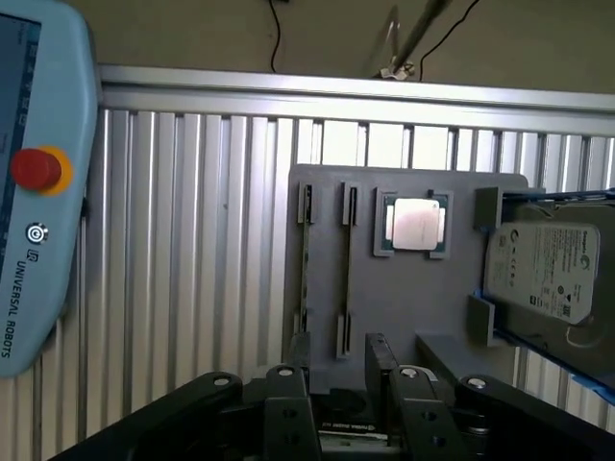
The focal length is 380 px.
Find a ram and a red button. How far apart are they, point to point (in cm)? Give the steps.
Ram: at (346, 274), depth ~ 32.9 cm
Red button: at (36, 168), depth ~ 26.6 cm
Gap in the image plane ~ 24.1 cm
Depth gap = 32.9 - 26.6 = 6.3 cm
Straight-line distance = sqrt(gap in the image plane**2 + depth gap**2) = sqrt(24.1**2 + 6.3**2) = 24.9 cm
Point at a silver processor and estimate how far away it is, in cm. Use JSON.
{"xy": [416, 223], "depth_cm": 31.4}
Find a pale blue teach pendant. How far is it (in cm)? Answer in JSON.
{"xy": [37, 192], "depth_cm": 28.4}
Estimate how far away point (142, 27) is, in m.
1.156
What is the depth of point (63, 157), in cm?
28.3
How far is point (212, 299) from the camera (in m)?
0.337
